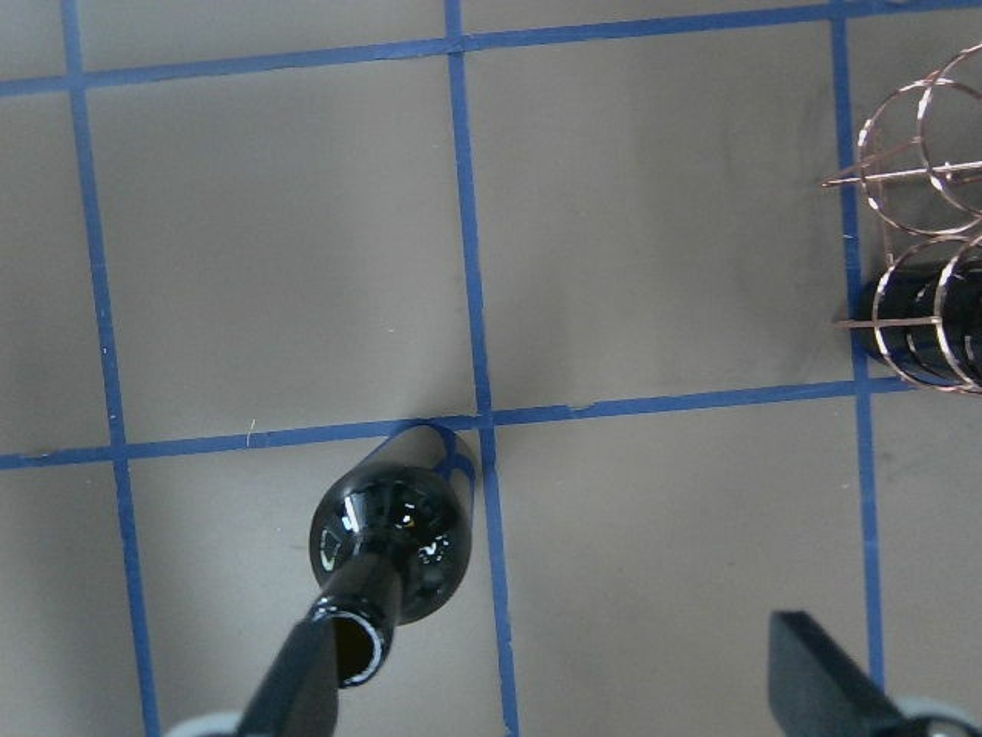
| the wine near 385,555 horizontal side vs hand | Left. |
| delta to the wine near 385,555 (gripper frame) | Left by 2.1 inches / down by 0.9 inches / forward by 4.4 inches. |
